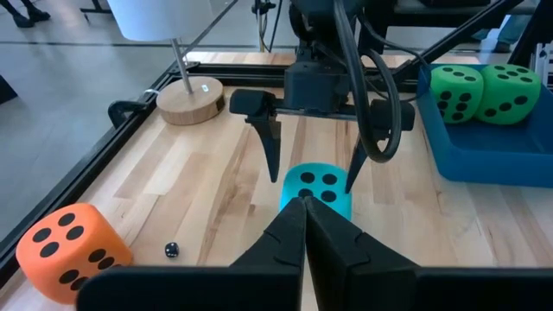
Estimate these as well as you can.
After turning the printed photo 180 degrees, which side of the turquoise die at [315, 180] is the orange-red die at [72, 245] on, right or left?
right
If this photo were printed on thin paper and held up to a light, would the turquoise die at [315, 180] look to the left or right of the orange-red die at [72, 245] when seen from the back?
left
